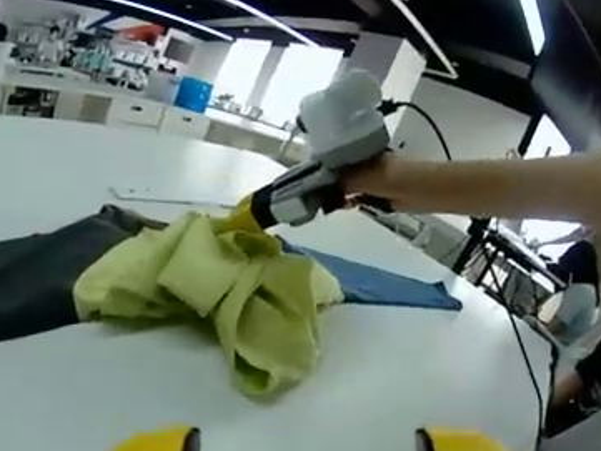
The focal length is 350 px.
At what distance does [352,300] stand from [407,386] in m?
0.151

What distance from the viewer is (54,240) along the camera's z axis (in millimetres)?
280

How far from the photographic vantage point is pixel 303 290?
312mm

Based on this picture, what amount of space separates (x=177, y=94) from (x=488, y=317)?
2.790 meters

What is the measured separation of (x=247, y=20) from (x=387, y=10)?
11.322ft

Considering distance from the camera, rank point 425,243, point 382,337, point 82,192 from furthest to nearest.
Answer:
point 425,243
point 82,192
point 382,337

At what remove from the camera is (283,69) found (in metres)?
6.244

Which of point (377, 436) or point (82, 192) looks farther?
point (82, 192)

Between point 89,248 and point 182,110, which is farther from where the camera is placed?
point 182,110

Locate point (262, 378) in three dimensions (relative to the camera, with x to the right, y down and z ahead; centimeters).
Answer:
(-2.8, 11.0, 23.6)

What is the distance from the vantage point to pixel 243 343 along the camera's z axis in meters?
0.251

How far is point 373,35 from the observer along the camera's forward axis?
4.503m

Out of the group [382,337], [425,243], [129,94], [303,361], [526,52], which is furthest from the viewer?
[526,52]

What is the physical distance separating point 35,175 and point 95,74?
19.003 feet

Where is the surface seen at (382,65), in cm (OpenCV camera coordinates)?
(109.3, -224.1, 440.3)

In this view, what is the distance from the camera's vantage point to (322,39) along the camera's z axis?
5.754 m

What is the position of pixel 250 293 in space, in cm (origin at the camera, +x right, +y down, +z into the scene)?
(-4.2, 5.6, 28.6)

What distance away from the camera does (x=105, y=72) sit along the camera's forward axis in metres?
4.852

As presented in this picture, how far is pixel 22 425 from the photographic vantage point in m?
0.119

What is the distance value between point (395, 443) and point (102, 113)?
2.541 metres

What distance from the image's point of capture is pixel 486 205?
0.924ft

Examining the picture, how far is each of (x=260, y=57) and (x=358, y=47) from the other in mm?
2479

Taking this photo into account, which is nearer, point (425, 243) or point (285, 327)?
point (285, 327)
